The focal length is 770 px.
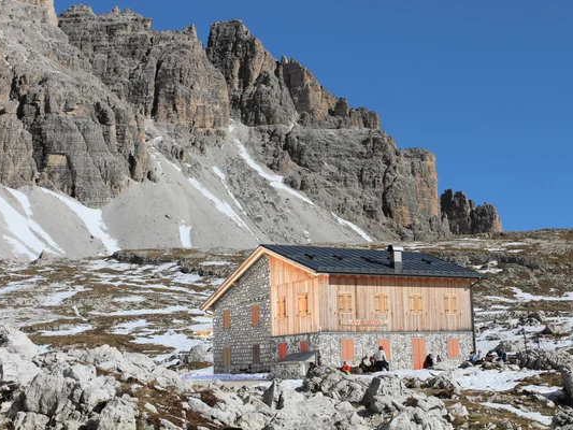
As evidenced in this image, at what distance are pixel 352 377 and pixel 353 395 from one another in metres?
1.98

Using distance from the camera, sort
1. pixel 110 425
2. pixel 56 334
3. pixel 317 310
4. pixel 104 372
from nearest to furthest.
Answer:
pixel 110 425, pixel 104 372, pixel 317 310, pixel 56 334

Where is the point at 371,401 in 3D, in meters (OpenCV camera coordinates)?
(2.70, 5.94, 24.53)

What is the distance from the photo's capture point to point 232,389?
29010 mm

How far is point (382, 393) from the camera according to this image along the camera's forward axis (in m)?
25.3

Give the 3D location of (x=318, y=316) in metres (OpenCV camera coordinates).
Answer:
(1.71, 5.39, 40.92)

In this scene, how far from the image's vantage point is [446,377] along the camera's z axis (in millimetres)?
30863

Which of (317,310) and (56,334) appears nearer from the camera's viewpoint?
(317,310)

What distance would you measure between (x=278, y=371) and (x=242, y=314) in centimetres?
837

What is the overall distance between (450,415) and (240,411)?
21.6 feet

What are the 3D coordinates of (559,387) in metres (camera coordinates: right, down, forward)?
(10.49, 6.63, 29.53)

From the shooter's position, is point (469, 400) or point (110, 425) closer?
point (110, 425)

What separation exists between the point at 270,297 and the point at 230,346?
5065 millimetres

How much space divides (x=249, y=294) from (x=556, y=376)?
67.2 feet

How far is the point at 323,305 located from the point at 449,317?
8972mm

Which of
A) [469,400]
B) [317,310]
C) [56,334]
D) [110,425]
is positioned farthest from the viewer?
[56,334]

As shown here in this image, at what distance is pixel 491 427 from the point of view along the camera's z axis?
22882 mm

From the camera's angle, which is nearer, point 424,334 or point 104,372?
point 104,372

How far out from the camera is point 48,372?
69.4ft

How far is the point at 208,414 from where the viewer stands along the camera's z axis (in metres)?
21.7

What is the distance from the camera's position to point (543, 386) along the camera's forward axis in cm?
3007

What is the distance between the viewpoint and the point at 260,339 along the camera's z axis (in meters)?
45.6

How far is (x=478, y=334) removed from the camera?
56.6m
